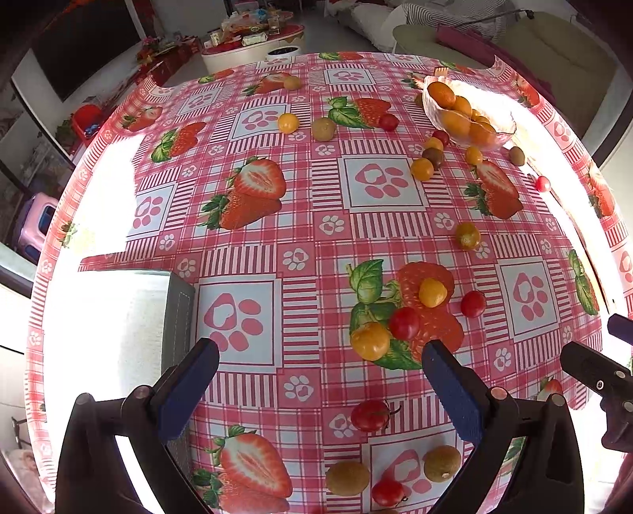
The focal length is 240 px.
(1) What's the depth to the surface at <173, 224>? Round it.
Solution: The camera sees the surface at <173, 224> at a depth of 21 cm.
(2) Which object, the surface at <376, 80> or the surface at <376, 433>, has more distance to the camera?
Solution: Seen from the camera, of the surface at <376, 80> and the surface at <376, 433> the further one is the surface at <376, 80>.
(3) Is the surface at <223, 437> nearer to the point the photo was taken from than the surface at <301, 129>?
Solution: yes
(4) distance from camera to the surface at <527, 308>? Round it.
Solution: The surface at <527, 308> has a depth from the camera of 15 cm.
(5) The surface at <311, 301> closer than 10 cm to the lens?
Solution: no
